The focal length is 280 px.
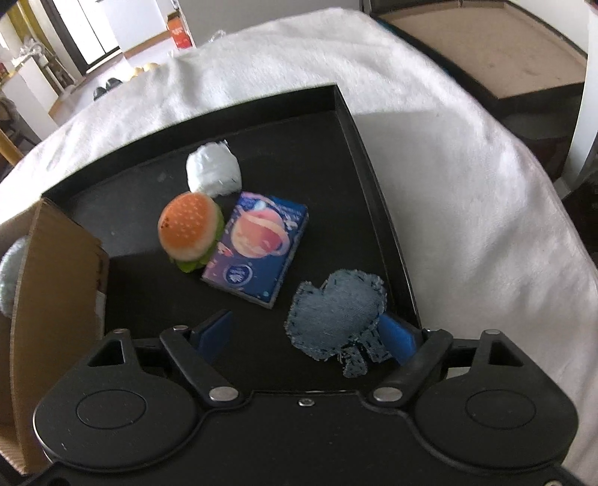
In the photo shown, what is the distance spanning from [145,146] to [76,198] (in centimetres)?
13.2

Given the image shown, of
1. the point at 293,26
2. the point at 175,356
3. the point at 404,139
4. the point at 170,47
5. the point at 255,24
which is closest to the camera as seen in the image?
the point at 175,356

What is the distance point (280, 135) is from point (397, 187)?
4.61 inches

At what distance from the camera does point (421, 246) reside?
0.176m

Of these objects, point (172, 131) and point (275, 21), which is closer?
point (172, 131)

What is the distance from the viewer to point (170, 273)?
0.197 meters

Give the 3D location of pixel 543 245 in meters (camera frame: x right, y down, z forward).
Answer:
(0.183, -0.002, 0.157)

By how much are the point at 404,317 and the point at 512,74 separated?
0.414m

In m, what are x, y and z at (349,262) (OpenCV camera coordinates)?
(0.028, 0.010, 0.184)

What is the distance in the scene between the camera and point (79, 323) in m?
0.148

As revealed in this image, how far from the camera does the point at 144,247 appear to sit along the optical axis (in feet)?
0.694

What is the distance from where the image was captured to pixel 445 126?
223 mm

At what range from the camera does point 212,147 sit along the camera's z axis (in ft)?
0.681

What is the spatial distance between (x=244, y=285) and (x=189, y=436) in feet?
0.415

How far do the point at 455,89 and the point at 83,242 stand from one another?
390 millimetres

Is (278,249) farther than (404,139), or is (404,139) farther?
(404,139)

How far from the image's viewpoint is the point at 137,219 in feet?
0.741

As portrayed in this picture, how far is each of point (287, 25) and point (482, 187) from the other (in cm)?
44.1

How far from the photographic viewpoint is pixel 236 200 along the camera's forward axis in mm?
215

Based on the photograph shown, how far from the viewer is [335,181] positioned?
21.4cm

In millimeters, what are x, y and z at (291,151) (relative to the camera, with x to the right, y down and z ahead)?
(-14, -83, 231)

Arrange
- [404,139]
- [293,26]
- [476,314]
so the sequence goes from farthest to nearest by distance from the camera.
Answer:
[293,26]
[404,139]
[476,314]
